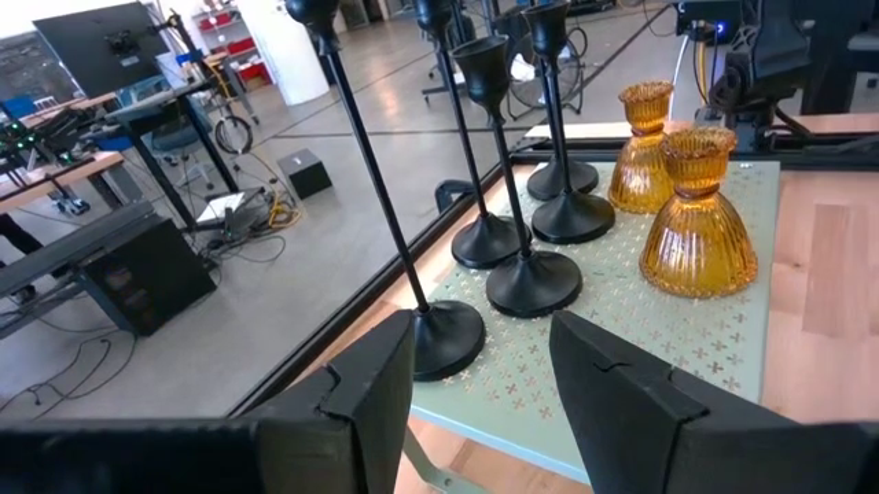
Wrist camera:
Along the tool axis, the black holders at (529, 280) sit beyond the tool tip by 18.3 cm.
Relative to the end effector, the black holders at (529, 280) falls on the right.
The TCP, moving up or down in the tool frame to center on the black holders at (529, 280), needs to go 6.8 cm down.
